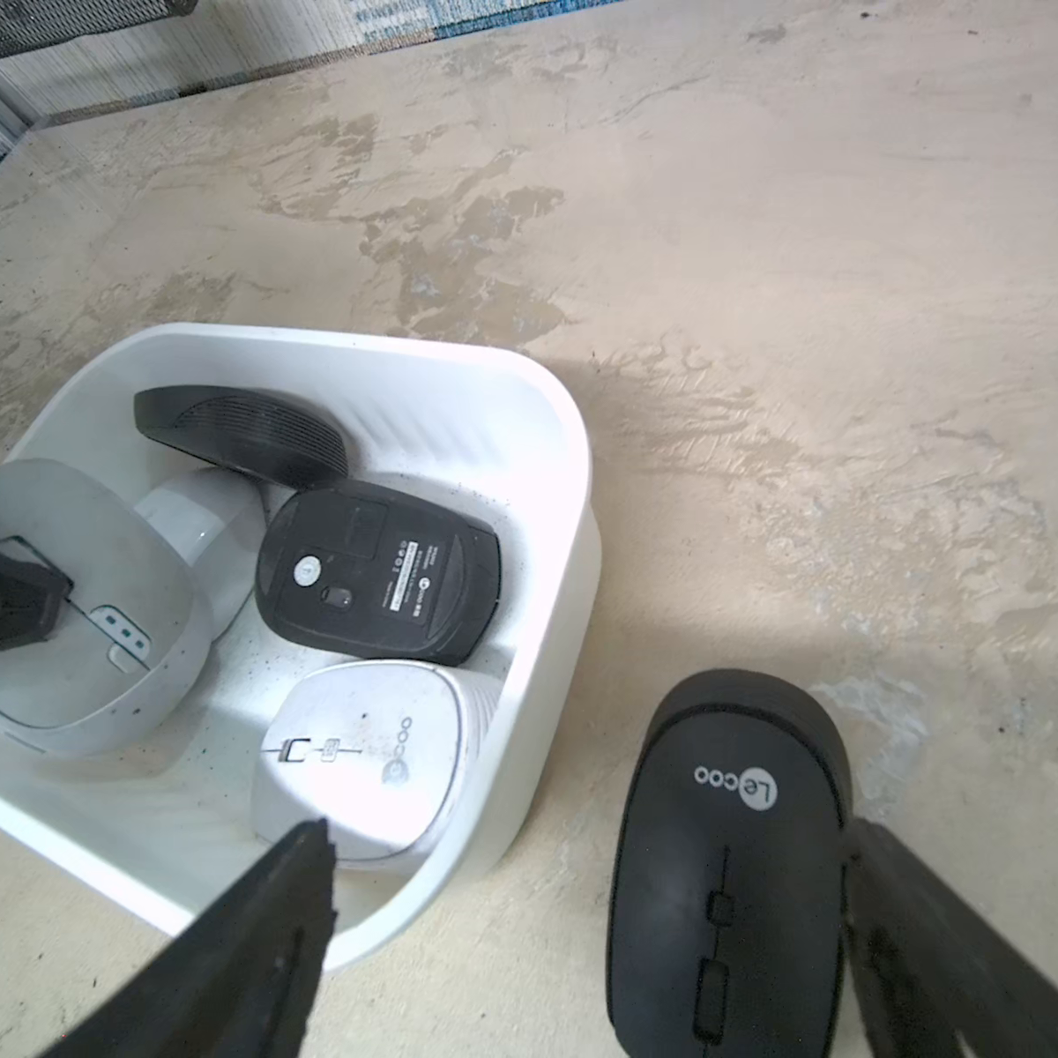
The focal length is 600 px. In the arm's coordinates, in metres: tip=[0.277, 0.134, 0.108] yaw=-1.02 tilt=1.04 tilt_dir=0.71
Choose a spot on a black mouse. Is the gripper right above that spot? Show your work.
Black mouse: at (729, 857)
Going straight down, the gripper lands at: (656, 885)
Offset right in the image: about 0.019 m
Offset up in the image: about 0.005 m
Image right, in the arm's axes = (cos(yaw), sin(yaw)) = (cos(-1.02), sin(-1.02)) = (0.523, -0.852)
Image up, in the arm's axes = (-sin(yaw), cos(yaw)) = (0.852, 0.523)
Move = offset right * image right + offset up * image up = 0.019 * (0.523, -0.852) + 0.005 * (0.852, 0.523) = (0.014, -0.014) m
Goal = tip + move = (0.277, 0.134) + (0.014, -0.014) = (0.291, 0.120) m
Distance to move = sqrt(0.014^2 + (-0.014)^2) = 0.01980 m
Lined up (within 0.02 m)? 0.01980 < 0.02, so yes
